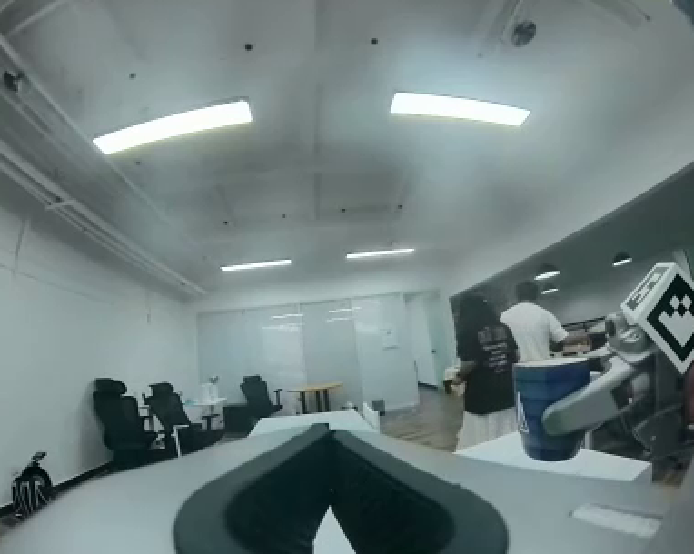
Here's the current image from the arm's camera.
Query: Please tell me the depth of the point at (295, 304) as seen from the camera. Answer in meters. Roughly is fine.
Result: 5.72 meters
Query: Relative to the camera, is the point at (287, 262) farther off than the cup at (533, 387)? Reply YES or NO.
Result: YES
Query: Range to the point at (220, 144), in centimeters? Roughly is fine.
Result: 299 centimeters
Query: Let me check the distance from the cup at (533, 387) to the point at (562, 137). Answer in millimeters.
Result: 3831 millimeters
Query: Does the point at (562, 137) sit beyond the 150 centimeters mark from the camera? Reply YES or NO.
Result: YES
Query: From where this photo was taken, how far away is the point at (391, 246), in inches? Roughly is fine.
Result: 240 inches
